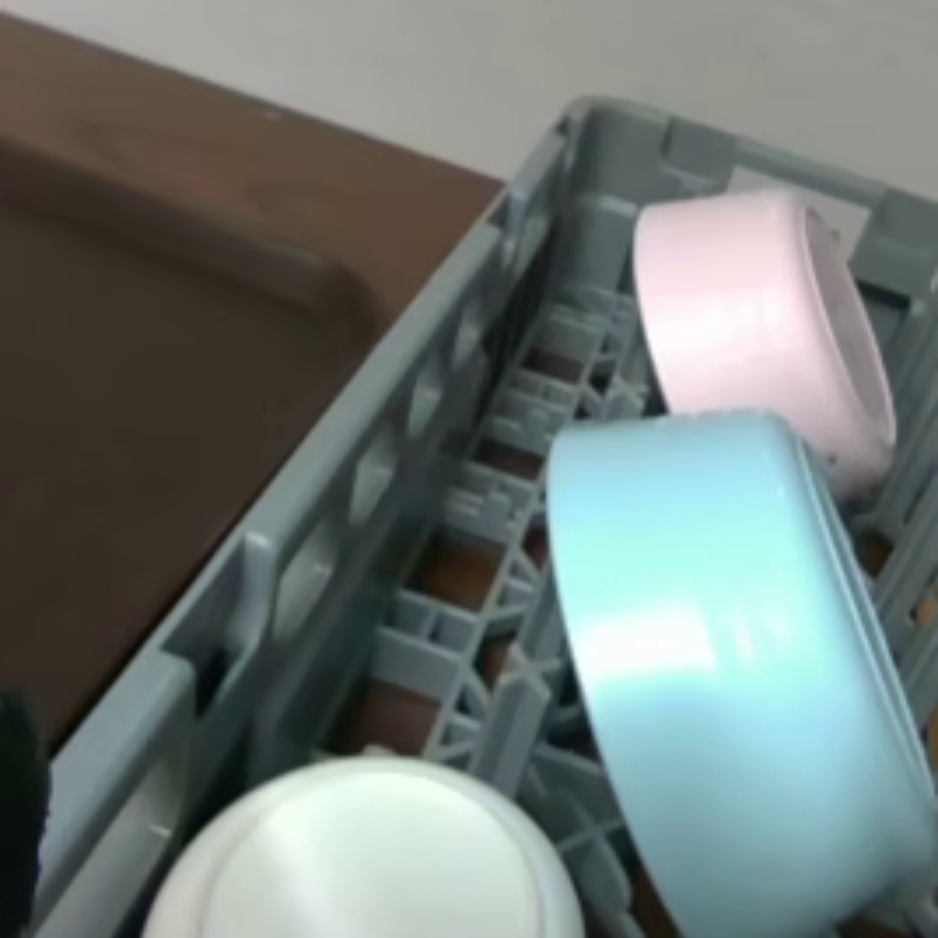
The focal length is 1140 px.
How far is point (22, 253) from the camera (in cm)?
43.8
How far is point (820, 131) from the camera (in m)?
0.568
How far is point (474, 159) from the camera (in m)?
0.617
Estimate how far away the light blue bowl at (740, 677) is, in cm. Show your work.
Physical span ≈ 5.5 cm
Edge pixels: (593, 724), (876, 622)
Span in the image = √((876 − 593)² + (724 − 622)²) = 301 px
Distance from the camera = focal length × physical span ÷ span in the image = 1140 × 5.5 ÷ 301 = 20.8 cm
